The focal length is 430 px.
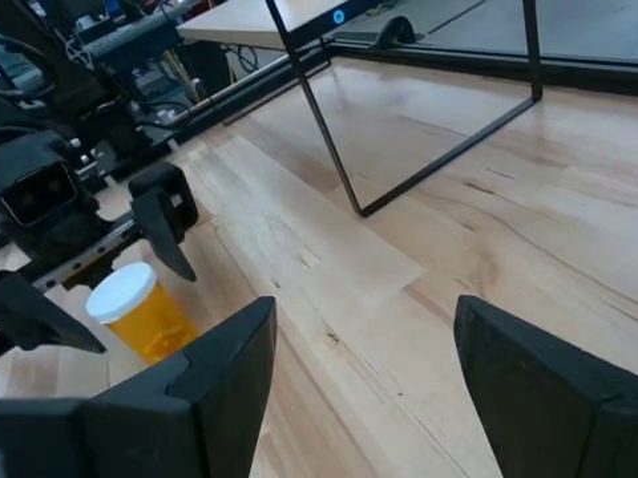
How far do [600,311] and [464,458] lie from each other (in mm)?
100

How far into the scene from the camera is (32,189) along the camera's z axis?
28.1 centimetres

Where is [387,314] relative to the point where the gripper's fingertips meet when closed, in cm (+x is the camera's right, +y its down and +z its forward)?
(2.8, 2.6, 15.1)

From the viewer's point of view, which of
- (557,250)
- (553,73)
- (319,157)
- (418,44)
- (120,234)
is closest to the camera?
(557,250)

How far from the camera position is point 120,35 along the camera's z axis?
1013 millimetres

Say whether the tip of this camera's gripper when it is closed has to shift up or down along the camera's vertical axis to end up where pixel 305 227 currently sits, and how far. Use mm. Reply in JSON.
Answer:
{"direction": "up", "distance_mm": 28}

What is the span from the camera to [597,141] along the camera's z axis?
1.003 ft

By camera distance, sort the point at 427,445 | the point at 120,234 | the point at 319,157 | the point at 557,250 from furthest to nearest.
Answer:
the point at 319,157, the point at 120,234, the point at 557,250, the point at 427,445

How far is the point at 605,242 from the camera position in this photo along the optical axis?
23.7 cm

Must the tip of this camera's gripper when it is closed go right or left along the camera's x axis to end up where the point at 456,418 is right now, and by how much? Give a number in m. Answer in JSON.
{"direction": "right", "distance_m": 0.050}

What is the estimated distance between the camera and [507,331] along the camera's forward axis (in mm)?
82

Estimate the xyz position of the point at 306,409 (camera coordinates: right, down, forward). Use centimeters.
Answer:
(-0.7, 9.2, 23.1)

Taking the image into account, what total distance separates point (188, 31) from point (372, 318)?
45.2 cm

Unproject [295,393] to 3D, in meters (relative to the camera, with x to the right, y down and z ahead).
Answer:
(-0.013, 0.087, 0.241)

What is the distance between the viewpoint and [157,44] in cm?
105.6

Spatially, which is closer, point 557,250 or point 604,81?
point 557,250

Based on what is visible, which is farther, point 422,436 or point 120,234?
point 120,234

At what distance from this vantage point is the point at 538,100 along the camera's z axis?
380 millimetres

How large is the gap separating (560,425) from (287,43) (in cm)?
25.5

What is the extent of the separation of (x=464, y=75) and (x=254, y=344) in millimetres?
483

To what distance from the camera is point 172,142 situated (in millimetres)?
681

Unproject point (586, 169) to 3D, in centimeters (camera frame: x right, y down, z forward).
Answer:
(18.3, -4.8, 28.8)

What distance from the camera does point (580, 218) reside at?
258mm

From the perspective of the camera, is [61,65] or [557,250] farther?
[61,65]

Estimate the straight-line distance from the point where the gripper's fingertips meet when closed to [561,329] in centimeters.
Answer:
14.9

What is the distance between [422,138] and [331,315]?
0.21m

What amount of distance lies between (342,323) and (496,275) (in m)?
0.10
